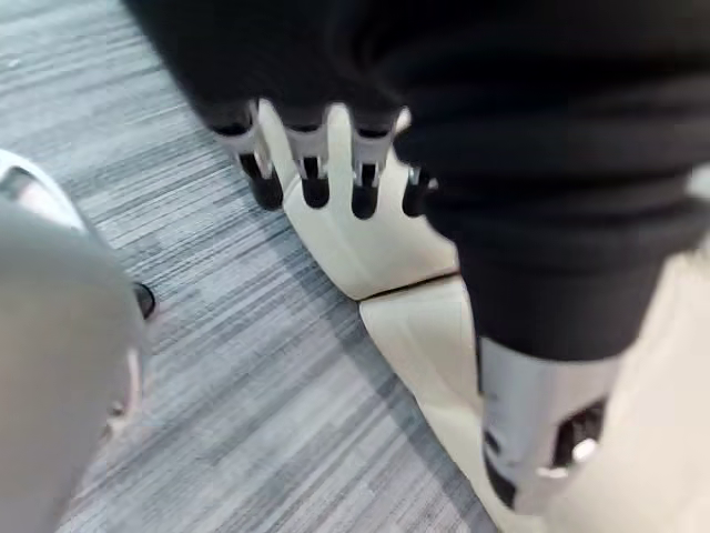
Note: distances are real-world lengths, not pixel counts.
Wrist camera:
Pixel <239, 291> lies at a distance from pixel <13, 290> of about 49.3 cm.
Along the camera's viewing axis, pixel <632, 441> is 37.8 cm out.
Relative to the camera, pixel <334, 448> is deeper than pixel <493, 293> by 59.4 cm.
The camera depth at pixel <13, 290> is 14.3 cm.
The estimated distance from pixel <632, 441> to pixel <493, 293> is 46.8 cm.
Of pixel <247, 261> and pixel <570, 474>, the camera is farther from pixel <247, 261>.
